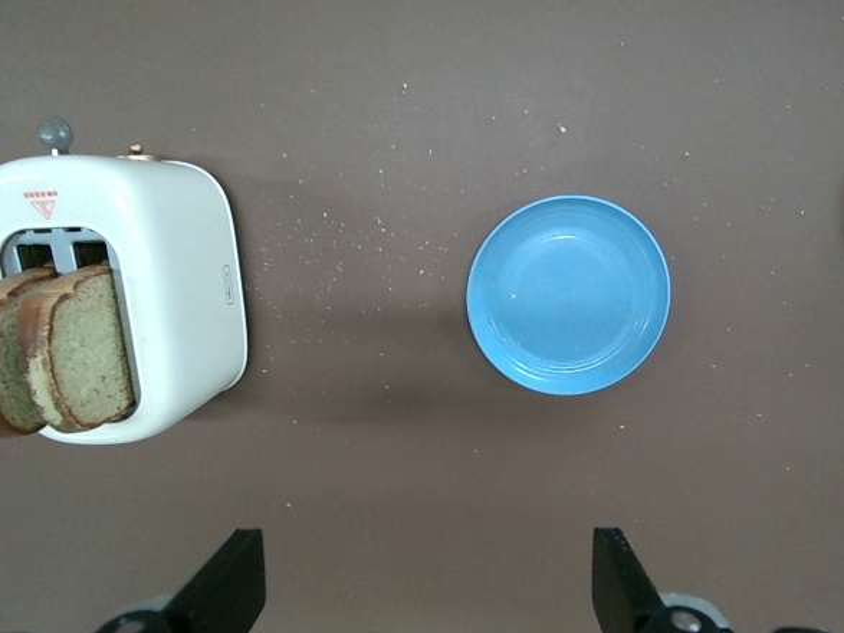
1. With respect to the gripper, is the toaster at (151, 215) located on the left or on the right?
left
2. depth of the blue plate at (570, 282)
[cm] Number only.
55.7
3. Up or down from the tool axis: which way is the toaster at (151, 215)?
up
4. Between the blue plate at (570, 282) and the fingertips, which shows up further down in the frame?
the fingertips
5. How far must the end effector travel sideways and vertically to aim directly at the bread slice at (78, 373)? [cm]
left 25.0, then up 1.4
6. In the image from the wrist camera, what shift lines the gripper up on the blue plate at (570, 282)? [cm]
right 11.4, then up 7.3
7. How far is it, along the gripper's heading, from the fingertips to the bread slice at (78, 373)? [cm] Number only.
20.9
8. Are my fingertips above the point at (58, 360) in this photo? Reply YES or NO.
NO
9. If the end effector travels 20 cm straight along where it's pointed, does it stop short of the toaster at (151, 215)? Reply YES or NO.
YES
